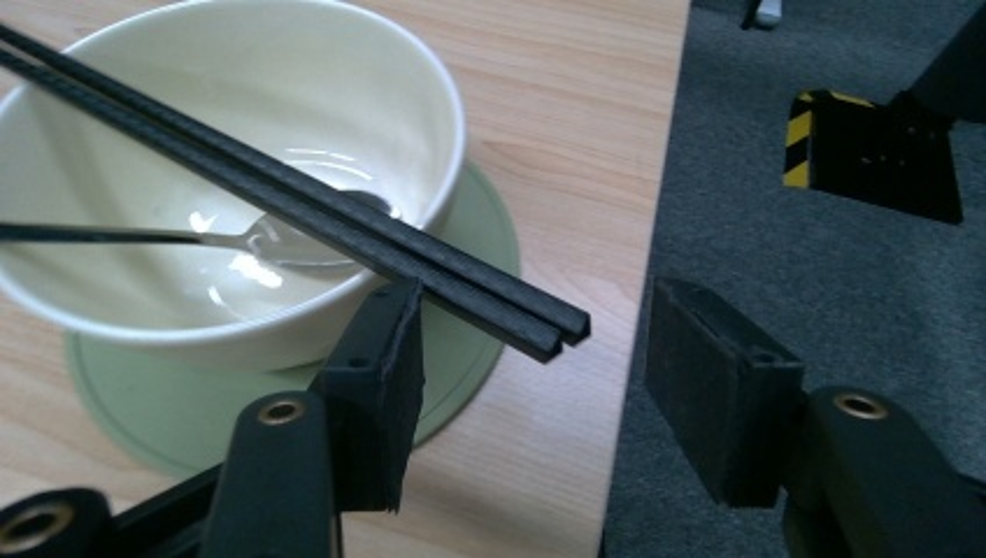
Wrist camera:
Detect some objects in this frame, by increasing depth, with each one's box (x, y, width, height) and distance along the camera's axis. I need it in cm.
- black chopstick: [0, 49, 560, 311], 10.8 cm
- black chopstick: [0, 23, 591, 321], 13.9 cm
- green round coaster: [65, 163, 454, 314], 15.8 cm
- metal spoon: [0, 191, 400, 76], 16.4 cm
- white bowl: [0, 0, 465, 372], 17.7 cm

